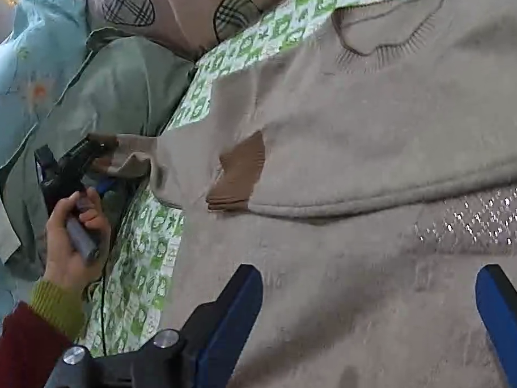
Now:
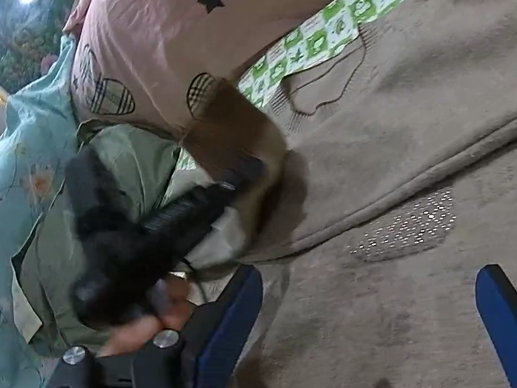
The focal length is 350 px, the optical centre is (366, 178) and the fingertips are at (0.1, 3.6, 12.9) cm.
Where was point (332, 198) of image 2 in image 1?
[390, 160]
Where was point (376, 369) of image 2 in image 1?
out of view
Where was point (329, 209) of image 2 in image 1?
[385, 172]
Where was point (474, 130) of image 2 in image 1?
out of view
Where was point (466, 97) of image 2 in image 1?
out of view
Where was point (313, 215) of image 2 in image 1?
[362, 176]
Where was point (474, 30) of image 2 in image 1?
out of view
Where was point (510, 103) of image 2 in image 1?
out of view
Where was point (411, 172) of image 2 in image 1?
[508, 154]
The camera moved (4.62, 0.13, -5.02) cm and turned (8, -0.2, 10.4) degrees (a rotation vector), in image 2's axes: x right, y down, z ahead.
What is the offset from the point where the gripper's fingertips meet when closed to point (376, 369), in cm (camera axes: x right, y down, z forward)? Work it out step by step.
In image 1: out of view, so can't triangulate
Depth ≈ 17.1 cm
Right of the camera ≈ 0.5 cm
Down from the camera ≈ 10.4 cm
From the fingertips = (right, down, depth) − fingertips = (0.5, 10.4, 17.1) − (0.1, 3.6, 12.9) = (0.4, 6.8, 4.2) cm
Between the fingers? no
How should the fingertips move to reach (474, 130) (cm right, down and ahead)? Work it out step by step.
In image 1: out of view, so can't triangulate
Depth ≈ 20.5 cm
Right of the camera ≈ 6.5 cm
Down from the camera ≈ -3.0 cm
From the fingertips = (right, down, depth) − fingertips = (6.5, -3.0, 20.5) − (0.1, 3.6, 12.9) = (6.4, -6.6, 7.6) cm
Between the fingers? no
